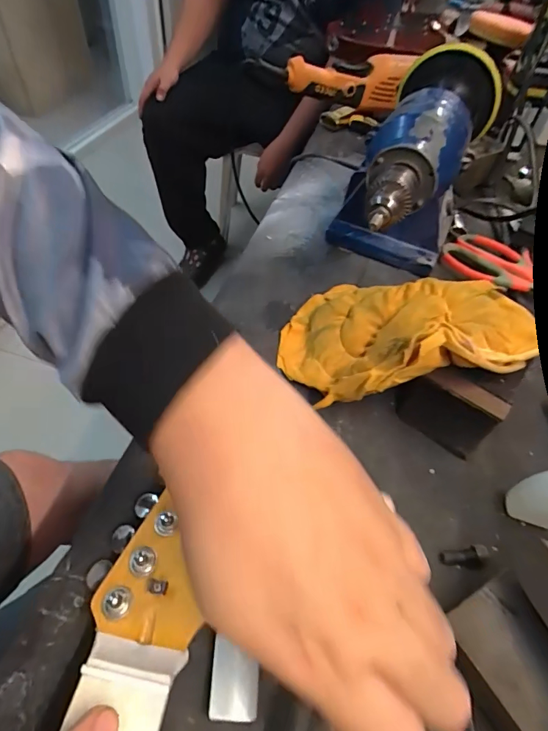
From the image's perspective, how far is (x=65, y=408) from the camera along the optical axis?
4.490 ft

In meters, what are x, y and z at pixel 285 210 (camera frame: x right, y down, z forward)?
(0.015, -0.199, 0.537)

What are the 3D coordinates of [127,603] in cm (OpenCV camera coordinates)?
(-7.9, 12.9, 22.7)

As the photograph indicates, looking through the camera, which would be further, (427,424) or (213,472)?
(427,424)

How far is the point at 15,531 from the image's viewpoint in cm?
52.8

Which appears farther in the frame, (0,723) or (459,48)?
(459,48)

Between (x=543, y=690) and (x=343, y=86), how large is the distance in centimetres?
75.2

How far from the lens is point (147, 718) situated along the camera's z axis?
0.190 m

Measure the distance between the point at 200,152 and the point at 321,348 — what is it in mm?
1265

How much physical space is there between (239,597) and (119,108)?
2733 millimetres

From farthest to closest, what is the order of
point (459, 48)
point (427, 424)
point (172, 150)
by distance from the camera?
point (172, 150) > point (459, 48) > point (427, 424)

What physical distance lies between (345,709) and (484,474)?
22.7 cm

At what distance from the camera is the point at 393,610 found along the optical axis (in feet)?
0.527

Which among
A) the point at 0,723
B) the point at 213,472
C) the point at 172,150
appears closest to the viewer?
the point at 213,472

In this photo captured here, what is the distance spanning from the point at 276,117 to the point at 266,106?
0.045 metres

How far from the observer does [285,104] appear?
1184mm

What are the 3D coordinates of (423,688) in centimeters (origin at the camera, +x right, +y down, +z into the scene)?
(5.4, 11.8, 15.3)

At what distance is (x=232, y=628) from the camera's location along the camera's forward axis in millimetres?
156

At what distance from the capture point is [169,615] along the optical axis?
0.225 metres

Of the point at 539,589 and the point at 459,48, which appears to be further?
the point at 459,48

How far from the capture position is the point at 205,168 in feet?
4.705

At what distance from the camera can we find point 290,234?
50.1 centimetres

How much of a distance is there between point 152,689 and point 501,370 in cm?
27.9
